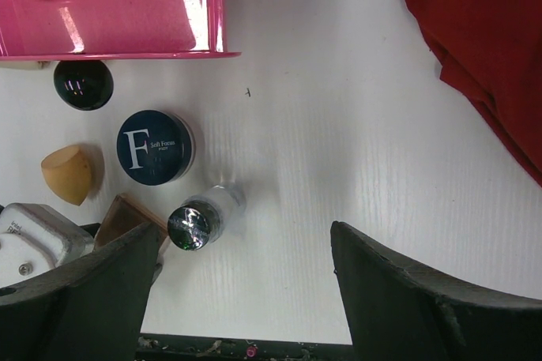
Suppose a robot must pull the red cloth at (504, 43), not push it, so it lines up with the image centre. Which side of the red cloth at (504, 43) should the gripper hold, left or right? Answer: left
In a horizontally flipped print of this photo, which half, left or right, should you tell a friend to check for the part of the red cloth at (504, 43)? Answer: left
